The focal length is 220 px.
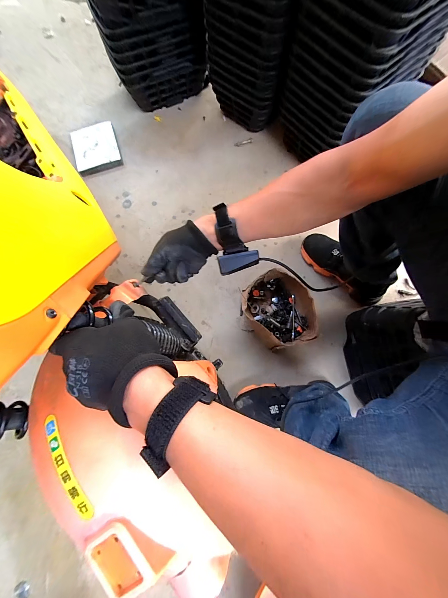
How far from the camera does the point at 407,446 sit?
185 mm

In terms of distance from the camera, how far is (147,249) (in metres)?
0.731

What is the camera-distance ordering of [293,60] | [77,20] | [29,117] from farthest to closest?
[77,20] → [293,60] → [29,117]

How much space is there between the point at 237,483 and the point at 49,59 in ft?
5.304

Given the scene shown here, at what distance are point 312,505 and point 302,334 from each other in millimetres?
546

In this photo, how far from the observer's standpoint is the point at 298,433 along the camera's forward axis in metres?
0.327

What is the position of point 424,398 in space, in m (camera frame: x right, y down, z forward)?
(0.233, 0.115, 0.261)

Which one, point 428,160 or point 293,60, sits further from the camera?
point 293,60

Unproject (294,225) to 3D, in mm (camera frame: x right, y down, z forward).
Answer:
(107, -111, 338)

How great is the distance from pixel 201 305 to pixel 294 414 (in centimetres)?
39.9

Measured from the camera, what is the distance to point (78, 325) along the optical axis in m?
0.237

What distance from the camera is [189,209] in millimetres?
771

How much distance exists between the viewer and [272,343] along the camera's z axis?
0.575 m

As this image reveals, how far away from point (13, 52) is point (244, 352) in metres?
1.655

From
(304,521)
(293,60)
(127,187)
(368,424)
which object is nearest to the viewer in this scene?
(304,521)

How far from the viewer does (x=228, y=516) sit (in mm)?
127

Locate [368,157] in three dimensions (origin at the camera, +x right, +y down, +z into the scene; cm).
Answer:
(16.8, -16.4, 26.1)

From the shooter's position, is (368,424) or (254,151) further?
(254,151)

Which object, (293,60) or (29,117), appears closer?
(29,117)

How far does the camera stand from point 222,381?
2.024 feet

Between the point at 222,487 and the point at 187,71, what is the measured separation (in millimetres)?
1123

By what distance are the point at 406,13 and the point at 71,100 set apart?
111.2cm

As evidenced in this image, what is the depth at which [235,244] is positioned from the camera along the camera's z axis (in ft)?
1.213
